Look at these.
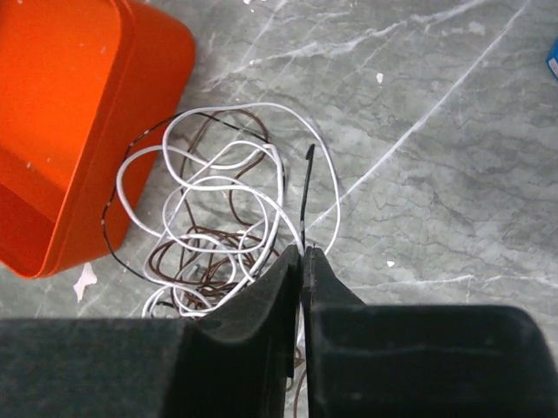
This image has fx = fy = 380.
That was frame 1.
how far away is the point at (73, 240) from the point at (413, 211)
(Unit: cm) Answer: 20.9 cm
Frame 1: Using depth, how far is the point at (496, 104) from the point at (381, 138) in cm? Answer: 6.2 cm
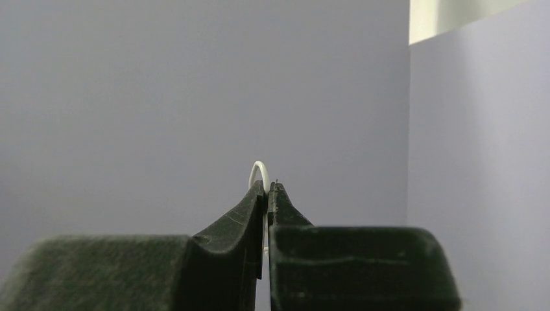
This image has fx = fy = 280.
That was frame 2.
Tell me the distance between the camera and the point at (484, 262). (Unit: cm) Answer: 44.0 cm
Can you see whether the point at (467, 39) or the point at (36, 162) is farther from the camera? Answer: the point at (36, 162)
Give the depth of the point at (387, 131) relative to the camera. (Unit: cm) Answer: 62.6 cm
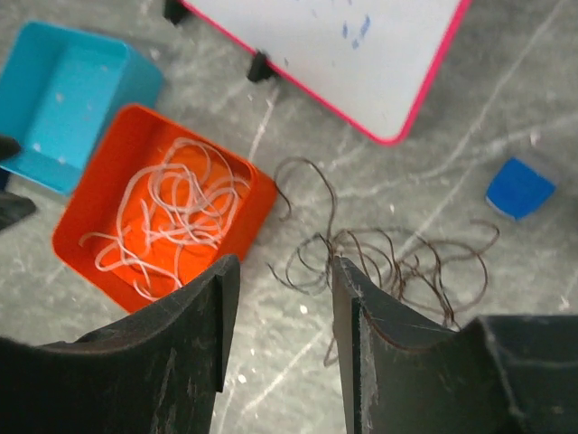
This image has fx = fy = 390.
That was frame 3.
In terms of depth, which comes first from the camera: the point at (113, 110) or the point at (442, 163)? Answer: the point at (442, 163)
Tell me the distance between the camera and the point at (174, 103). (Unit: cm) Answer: 47.2 cm
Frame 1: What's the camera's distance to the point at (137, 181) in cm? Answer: 27.0 cm
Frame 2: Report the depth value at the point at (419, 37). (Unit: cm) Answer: 62.4 cm
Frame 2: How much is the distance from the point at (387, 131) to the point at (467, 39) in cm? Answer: 22.5 cm
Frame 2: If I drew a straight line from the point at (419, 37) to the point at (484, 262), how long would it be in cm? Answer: 47.0 cm
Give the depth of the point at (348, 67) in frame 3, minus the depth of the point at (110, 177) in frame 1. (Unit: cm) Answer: 9.1 cm
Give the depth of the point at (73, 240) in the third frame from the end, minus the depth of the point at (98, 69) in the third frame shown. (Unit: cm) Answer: -26.6 cm
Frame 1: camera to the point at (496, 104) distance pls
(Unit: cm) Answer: 18.6 cm
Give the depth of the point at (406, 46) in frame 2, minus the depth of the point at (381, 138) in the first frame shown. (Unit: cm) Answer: 39.3 cm
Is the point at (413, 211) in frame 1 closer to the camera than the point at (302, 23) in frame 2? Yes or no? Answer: yes
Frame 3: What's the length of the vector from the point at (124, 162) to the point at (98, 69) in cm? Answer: 15.2 cm
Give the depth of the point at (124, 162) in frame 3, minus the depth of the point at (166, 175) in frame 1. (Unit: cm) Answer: 18.9 cm
